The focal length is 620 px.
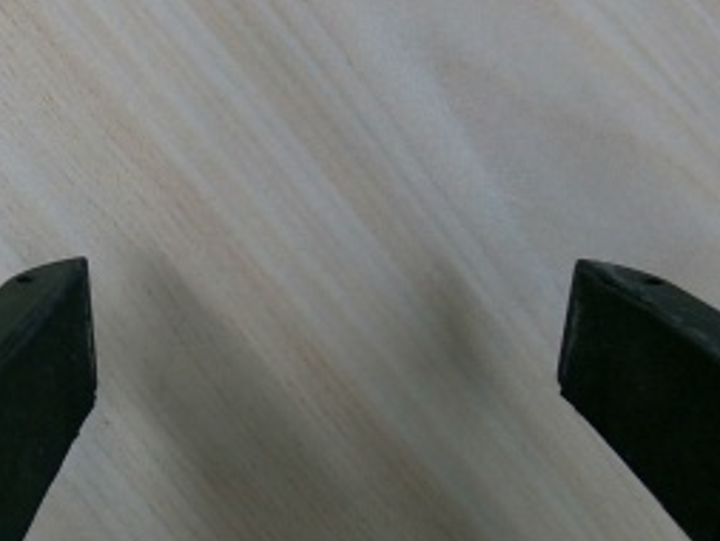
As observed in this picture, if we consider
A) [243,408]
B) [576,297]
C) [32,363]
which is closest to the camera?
[32,363]

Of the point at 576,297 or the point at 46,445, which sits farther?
the point at 576,297

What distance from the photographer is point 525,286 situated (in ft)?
0.41

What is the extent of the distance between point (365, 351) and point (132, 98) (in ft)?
0.21

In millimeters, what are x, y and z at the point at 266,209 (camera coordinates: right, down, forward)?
(-18, -12, 115)

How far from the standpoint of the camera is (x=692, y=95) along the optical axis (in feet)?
0.43

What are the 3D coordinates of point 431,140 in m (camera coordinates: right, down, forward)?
(0.013, -0.025, 0.121)

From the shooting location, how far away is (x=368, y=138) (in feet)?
0.39

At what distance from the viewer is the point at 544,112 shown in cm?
12.6

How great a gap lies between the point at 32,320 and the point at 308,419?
0.197ft

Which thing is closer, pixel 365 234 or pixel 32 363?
pixel 32 363

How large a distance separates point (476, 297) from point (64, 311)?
0.251 feet

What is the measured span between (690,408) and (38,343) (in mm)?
76

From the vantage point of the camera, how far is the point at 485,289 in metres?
0.12

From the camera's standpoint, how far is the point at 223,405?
11.5 centimetres

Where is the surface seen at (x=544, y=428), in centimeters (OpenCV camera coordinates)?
(3.5, 3.1, 12.7)

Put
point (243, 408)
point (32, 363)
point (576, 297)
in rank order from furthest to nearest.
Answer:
point (243, 408) → point (576, 297) → point (32, 363)

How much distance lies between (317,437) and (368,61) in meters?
0.07

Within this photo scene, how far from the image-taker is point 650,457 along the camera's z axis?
83 millimetres

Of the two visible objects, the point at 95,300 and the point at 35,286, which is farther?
the point at 95,300

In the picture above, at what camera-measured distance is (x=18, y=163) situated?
0.11 meters

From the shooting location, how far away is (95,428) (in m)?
0.11
